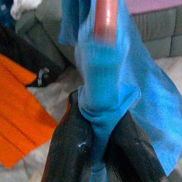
the spot at x=13, y=133 camera depth	78.2 centimetres.
the blue shirt seen at x=103, y=114 depth from viewpoint	6.2 centimetres.
the spot at x=105, y=107 distance to camera	6.1 centimetres.
depth to the spot at x=68, y=111	6.7 centimetres.
